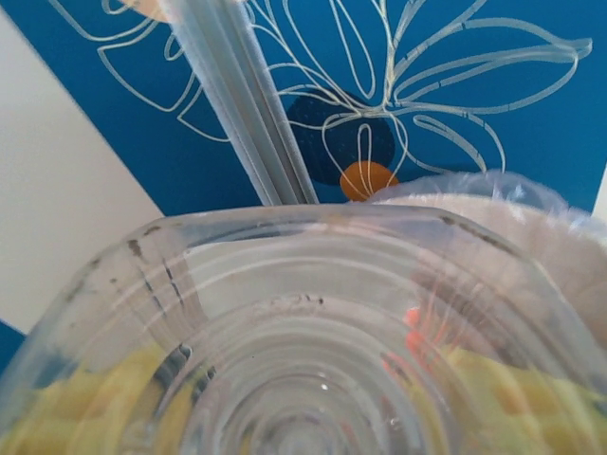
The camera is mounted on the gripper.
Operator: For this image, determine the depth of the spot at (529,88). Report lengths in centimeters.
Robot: 25.9 centimeters
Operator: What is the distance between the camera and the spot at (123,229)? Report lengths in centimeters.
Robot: 23.7 centimeters
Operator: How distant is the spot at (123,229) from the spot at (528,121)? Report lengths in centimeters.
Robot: 29.7 centimeters
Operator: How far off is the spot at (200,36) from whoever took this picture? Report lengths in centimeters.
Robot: 27.2 centimeters
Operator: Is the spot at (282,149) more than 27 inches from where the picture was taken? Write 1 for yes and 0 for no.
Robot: 0
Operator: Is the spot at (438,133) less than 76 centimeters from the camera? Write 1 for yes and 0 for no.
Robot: 1
